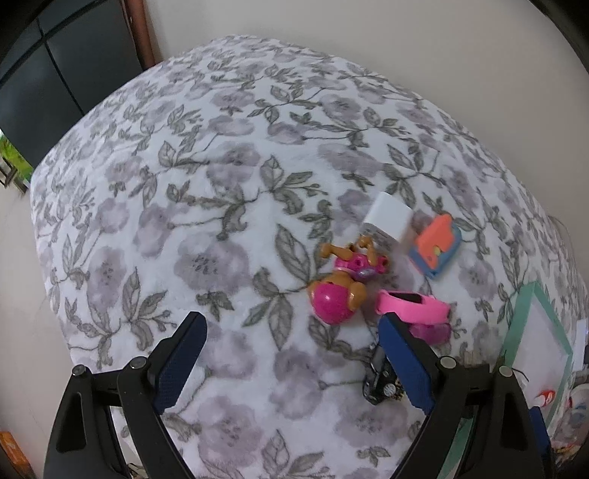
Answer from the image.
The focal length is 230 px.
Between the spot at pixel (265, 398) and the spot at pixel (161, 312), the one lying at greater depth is the spot at pixel (161, 312).
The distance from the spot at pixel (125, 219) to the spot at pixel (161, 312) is 12.5 cm.
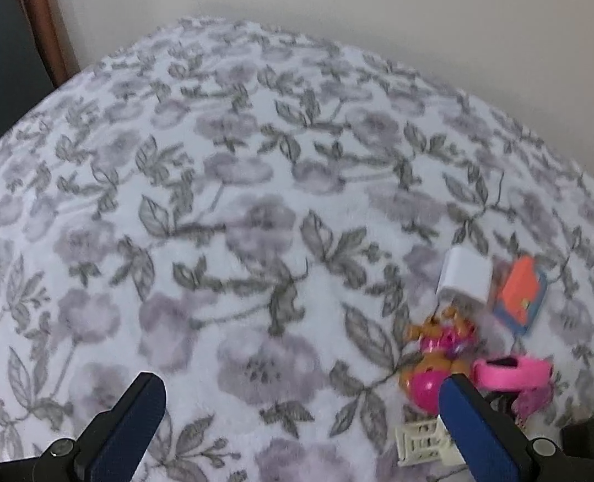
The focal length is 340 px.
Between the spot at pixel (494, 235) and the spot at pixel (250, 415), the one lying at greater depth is the spot at pixel (494, 235).
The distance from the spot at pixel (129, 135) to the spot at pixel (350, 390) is 36.6 cm.
